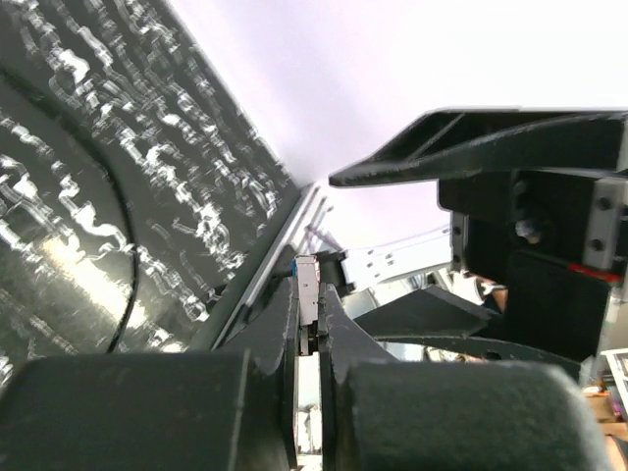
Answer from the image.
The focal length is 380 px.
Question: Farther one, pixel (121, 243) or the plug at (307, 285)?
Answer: pixel (121, 243)

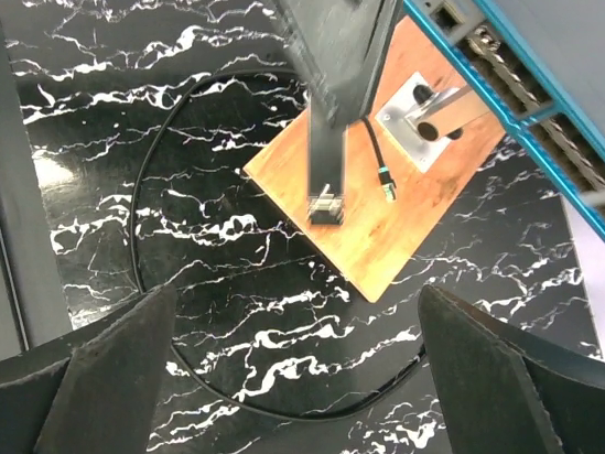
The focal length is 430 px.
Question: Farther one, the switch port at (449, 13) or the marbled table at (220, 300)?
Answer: marbled table

